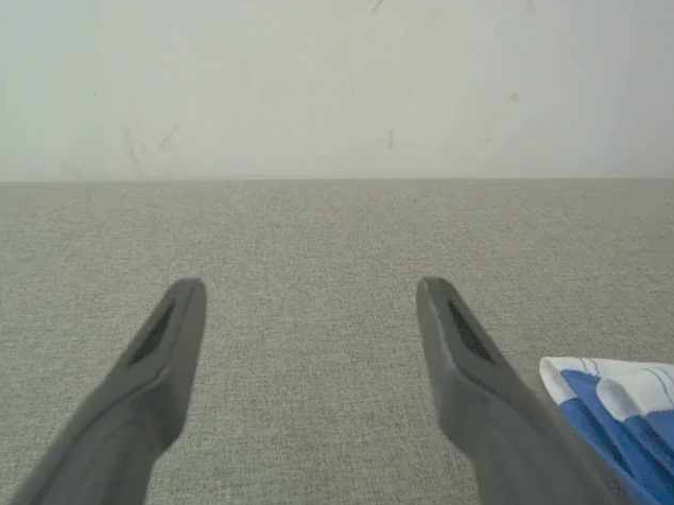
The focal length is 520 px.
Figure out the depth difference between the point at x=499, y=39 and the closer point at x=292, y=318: About 9.5 inches
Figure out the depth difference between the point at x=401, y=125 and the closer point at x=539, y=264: About 8.9 inches
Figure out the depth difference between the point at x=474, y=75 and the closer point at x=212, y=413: About 12.2 inches
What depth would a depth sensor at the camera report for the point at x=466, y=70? About 20.6 inches
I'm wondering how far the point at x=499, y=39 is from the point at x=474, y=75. About 1.6 inches
